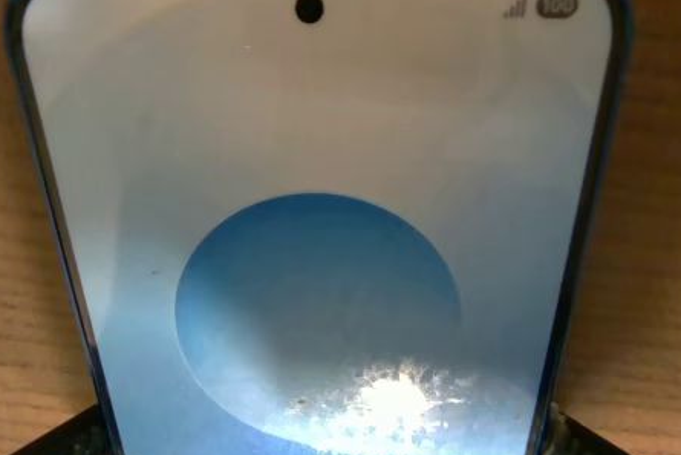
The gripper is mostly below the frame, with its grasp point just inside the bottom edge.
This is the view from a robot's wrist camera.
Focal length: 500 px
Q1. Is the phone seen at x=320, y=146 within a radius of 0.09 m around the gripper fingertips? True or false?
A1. True

